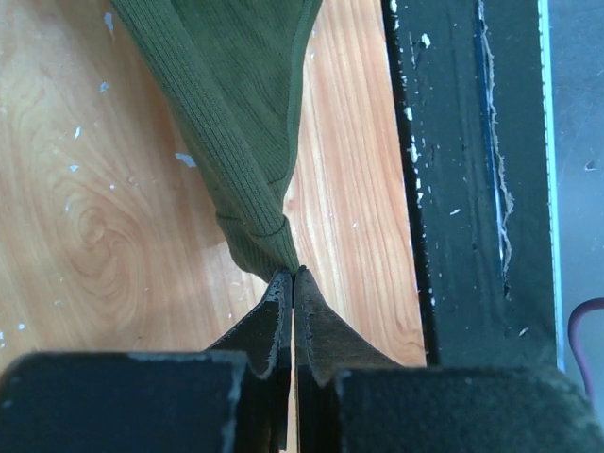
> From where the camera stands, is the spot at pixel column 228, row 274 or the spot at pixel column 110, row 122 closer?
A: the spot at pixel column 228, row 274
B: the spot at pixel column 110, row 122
B
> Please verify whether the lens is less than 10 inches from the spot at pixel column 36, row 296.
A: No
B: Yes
B
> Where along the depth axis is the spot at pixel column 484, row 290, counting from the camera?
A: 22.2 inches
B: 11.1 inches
B
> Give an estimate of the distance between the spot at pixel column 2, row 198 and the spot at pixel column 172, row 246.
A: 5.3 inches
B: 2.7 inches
B
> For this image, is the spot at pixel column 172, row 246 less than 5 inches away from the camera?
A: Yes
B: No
B
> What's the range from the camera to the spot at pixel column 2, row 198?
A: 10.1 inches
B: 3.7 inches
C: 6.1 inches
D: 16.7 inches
C
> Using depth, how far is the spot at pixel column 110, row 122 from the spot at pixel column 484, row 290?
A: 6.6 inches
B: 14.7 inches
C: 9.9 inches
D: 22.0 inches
C
